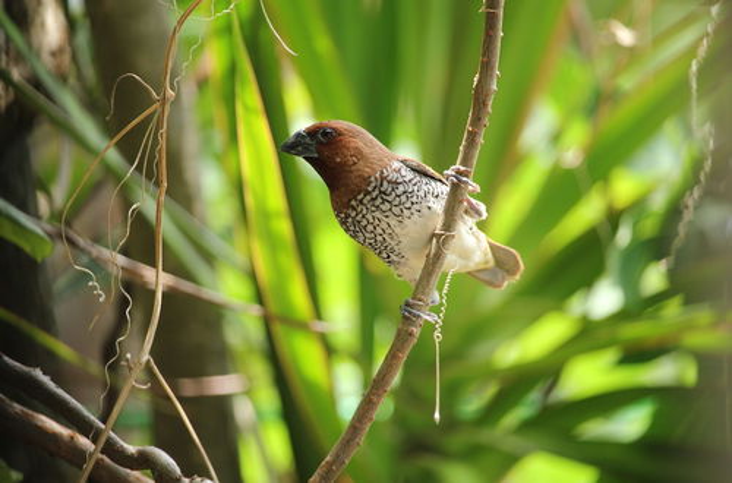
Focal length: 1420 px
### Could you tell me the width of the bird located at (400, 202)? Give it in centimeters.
3.7 centimeters.

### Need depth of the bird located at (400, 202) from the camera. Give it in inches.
21.3 inches.

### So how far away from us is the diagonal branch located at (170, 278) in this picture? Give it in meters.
0.626 meters.

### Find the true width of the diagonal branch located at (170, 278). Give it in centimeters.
0.7 centimeters.

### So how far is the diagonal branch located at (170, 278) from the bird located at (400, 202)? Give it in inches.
5.3 inches.

